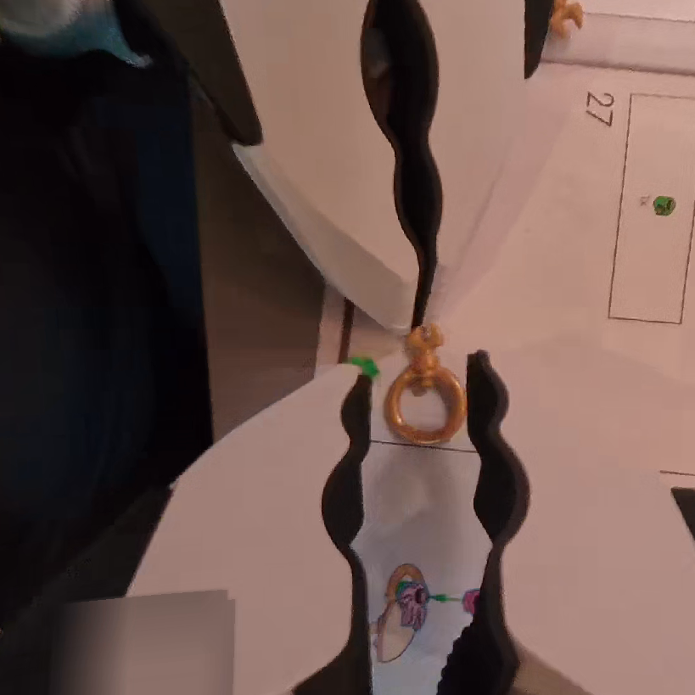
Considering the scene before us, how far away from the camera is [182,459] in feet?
0.996

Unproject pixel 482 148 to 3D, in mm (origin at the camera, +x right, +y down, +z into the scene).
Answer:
(29, -39, 142)

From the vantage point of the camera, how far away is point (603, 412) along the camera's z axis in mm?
153

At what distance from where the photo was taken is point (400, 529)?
15.5 cm

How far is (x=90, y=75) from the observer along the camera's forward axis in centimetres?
33.7

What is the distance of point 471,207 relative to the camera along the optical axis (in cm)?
14.6

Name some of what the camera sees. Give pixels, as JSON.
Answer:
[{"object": "green stud", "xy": [364, 366]}, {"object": "ring", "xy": [423, 407]}]

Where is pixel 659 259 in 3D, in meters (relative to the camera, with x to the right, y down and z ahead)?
(0.077, -0.020, 0.159)

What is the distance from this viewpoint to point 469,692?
143 mm

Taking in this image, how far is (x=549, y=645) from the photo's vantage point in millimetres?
67

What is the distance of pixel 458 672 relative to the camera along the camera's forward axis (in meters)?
0.144
